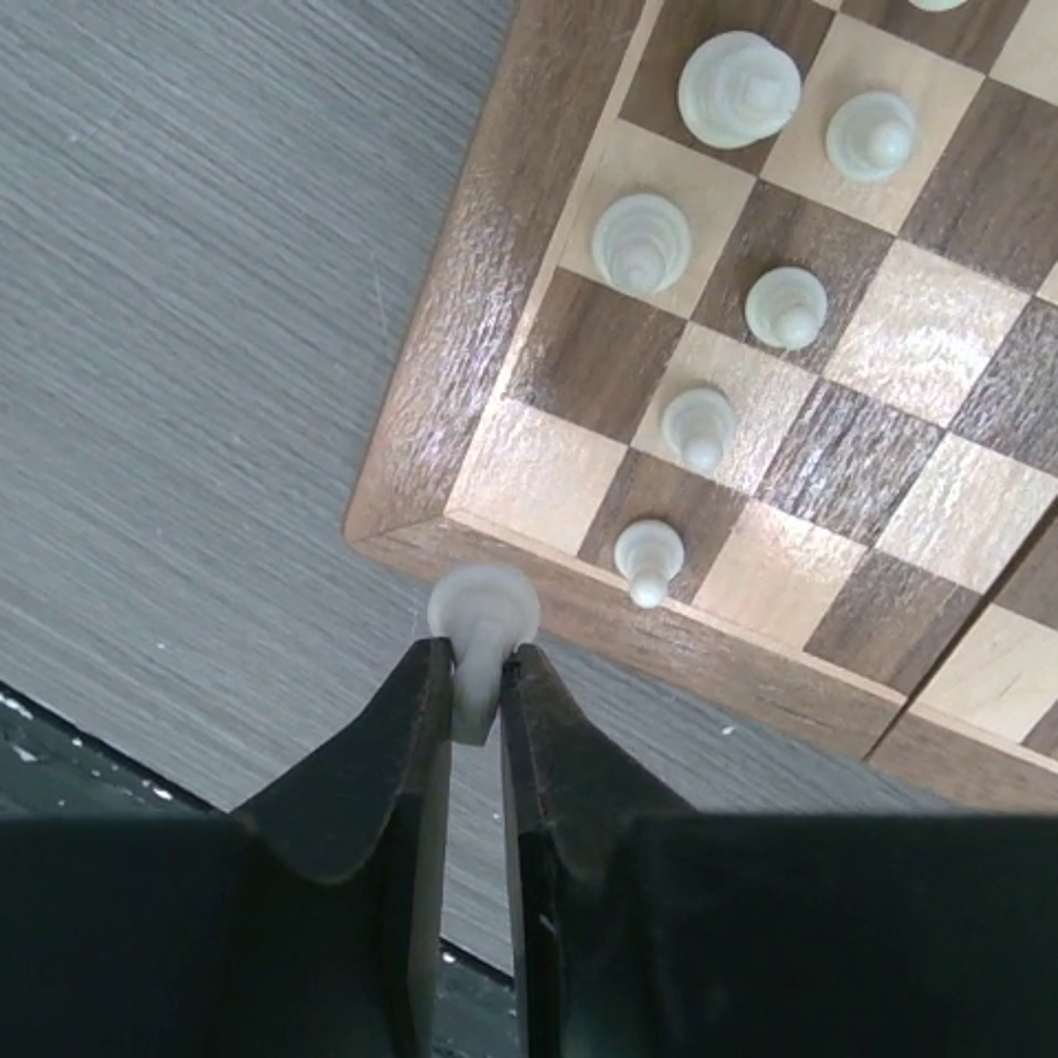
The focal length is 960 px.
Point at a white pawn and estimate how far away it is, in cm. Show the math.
Position in the image: (646, 556)
Opposite edges: (633, 523), (667, 590)
Span in pixels = √((667 - 633)² + (590 - 523)²) = 75 px
Physical span ≈ 1.7 cm
Depth = focal length · physical span / span in pixels = 960 · 1.7 / 75 = 21.8 cm
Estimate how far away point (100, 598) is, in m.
0.284
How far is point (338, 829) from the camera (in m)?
0.074
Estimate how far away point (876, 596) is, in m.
0.220
